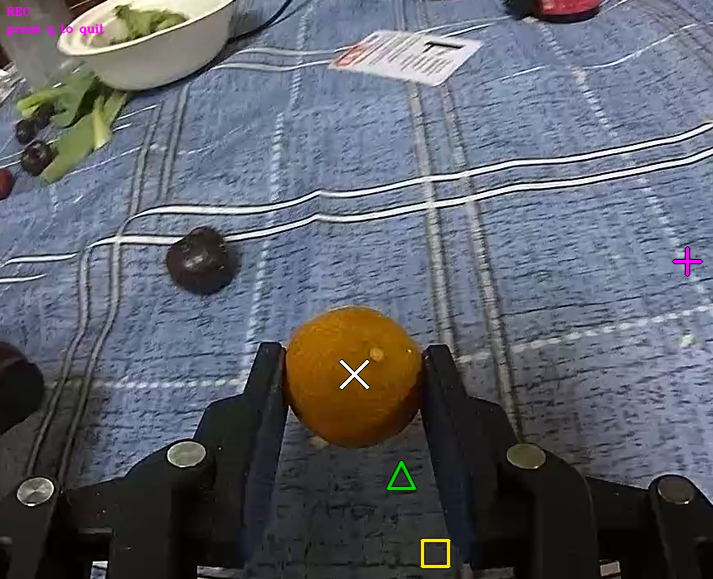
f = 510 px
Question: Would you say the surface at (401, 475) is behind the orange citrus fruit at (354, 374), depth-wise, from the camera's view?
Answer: yes

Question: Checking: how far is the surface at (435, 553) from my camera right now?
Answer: 11.9 cm

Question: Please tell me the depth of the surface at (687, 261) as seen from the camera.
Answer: 14.8 cm

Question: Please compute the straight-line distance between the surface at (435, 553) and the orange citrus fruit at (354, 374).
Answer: 5.8 cm

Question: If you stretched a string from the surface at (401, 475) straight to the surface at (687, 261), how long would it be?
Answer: 11.7 cm

